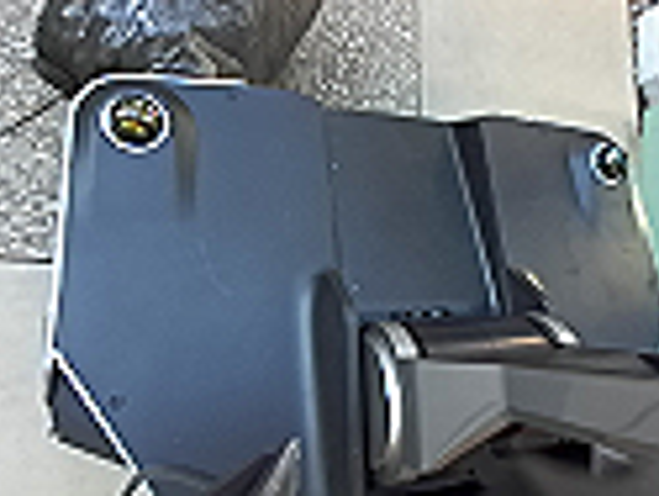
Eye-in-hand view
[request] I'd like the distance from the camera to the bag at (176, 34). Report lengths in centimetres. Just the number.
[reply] 47.0
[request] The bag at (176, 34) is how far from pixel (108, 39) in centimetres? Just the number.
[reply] 6.3
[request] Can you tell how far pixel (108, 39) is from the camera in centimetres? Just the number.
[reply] 46.8
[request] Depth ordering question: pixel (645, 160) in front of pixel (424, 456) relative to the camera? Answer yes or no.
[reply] No.
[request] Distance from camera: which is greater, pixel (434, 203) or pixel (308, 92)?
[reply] pixel (308, 92)
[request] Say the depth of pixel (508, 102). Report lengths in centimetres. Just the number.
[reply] 89.9
